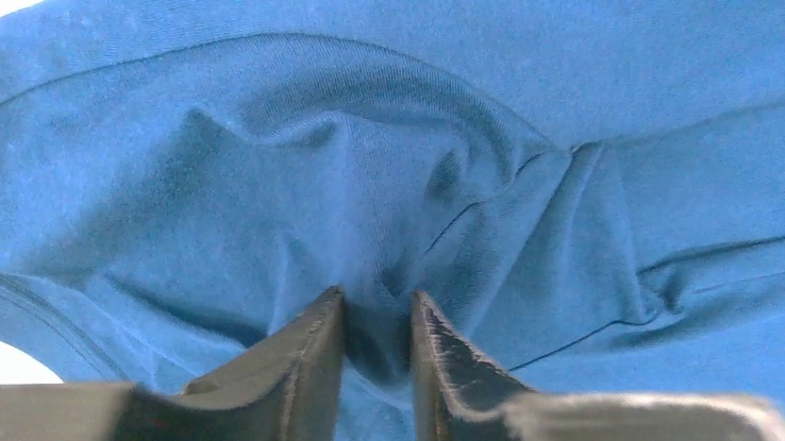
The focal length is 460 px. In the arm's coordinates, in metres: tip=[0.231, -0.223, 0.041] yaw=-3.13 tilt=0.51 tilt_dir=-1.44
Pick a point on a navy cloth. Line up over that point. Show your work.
Navy cloth: pixel (531, 139)
Where the gripper would land: (377, 297)
Gap right in the image ≈ 0.047 m
Gap up in the image ≈ 0.050 m
Image right, in the arm's axes = (cos(yaw), sin(yaw)) = (cos(-3.13), sin(-3.13)) = (-1.000, -0.012)
Image up, in the arm's axes = (-sin(yaw), cos(yaw)) = (0.012, -1.000)
Move = gap right × image right + gap up × image up = 0.047 × (-1.000, -0.012) + 0.050 × (0.012, -1.000) = (-0.046, -0.051) m
New position = tip + move = (0.231, -0.223) + (-0.046, -0.051) = (0.185, -0.274) m
Distance to move = √((-0.046)² + (-0.051)²) = 0.069 m
Lined up before moving (within 0.02 m)? 0.069 ≥ 0.02, so no
